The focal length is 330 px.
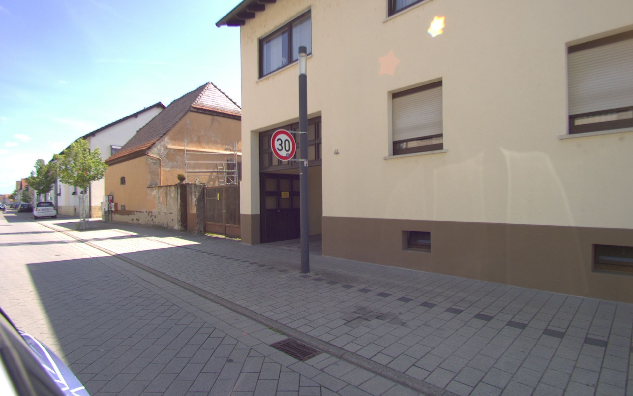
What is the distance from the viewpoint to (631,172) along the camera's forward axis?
430 cm

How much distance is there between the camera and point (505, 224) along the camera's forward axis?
17.5ft

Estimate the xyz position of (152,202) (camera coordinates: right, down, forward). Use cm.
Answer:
(-851, 30, 1764)

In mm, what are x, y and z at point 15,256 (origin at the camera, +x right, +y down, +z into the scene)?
(-7975, 1560, 8855)

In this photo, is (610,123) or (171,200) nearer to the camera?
(610,123)

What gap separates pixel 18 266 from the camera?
293 inches

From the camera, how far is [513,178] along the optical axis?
5.25m

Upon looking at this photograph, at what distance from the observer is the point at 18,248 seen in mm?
10511

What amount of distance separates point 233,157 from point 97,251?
11.1m

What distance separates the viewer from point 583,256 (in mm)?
4597

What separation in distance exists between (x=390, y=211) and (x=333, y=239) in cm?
173

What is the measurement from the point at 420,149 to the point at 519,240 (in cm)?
225

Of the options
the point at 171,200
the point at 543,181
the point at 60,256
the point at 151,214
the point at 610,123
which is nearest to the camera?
the point at 610,123

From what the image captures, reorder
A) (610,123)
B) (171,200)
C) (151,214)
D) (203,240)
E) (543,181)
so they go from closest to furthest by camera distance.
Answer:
1. (610,123)
2. (543,181)
3. (203,240)
4. (171,200)
5. (151,214)

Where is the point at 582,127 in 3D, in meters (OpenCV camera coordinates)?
(3.89, -0.97, 4.73)

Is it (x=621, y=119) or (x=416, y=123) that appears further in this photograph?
(x=416, y=123)

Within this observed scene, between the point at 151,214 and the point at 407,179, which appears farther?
the point at 151,214

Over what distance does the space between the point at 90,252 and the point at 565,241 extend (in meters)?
11.3

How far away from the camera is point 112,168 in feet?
76.4

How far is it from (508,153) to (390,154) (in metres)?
2.14

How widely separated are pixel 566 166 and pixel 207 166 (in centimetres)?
1886

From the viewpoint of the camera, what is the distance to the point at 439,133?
266 inches

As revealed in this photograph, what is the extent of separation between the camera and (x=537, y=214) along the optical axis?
504 cm
